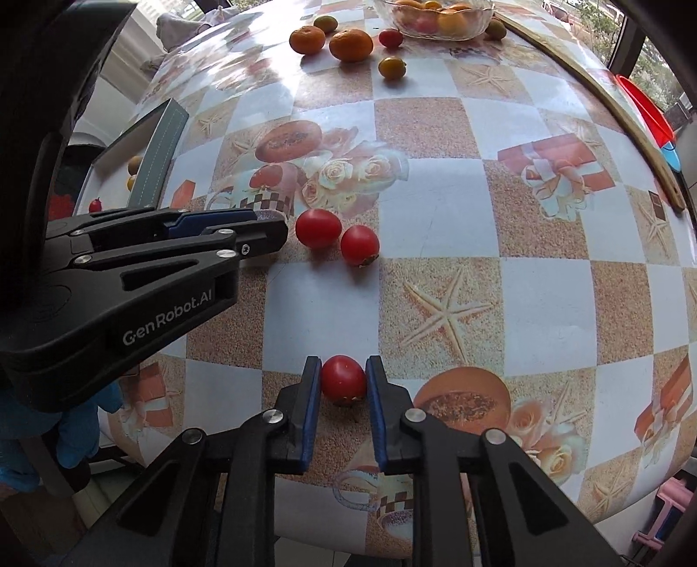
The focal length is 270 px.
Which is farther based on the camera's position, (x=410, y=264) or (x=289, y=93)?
(x=289, y=93)

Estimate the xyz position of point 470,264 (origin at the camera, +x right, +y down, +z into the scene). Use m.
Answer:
(0.066, -0.017, 0.126)

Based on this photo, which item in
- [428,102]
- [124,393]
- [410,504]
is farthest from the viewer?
[124,393]

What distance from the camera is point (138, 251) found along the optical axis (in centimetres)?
6.8

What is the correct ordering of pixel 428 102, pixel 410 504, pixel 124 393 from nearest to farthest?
pixel 410 504 < pixel 428 102 < pixel 124 393

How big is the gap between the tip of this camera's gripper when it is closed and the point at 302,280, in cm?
5.5

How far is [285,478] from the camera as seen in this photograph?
4.92 inches

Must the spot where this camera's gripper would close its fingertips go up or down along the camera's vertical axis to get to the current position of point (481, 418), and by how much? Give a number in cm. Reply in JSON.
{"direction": "down", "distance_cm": 2.4}

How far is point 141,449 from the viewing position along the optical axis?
0.158 meters

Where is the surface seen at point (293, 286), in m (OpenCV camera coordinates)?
(-0.027, -0.007, 0.149)

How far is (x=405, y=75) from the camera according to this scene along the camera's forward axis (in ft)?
0.510

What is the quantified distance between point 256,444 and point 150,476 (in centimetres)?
3.2

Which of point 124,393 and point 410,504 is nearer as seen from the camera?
point 410,504

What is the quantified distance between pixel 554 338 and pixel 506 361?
0.106 feet

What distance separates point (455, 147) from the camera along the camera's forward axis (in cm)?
13.7

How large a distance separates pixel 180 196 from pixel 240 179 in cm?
6.9

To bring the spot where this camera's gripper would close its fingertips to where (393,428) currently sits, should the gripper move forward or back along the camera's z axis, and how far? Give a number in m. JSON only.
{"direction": "back", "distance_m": 0.058}

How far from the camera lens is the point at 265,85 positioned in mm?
193

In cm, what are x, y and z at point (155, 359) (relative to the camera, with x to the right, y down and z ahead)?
(-14.8, 4.8, 17.0)

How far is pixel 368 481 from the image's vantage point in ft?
0.376

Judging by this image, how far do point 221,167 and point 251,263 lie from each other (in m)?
0.097

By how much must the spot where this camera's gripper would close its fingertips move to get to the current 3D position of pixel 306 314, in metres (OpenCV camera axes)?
(-0.021, -0.028, 0.015)

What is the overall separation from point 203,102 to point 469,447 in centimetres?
36.9

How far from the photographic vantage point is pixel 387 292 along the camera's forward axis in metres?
0.135

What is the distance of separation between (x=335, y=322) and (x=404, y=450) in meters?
0.083

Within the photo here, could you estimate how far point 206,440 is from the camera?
0.063m
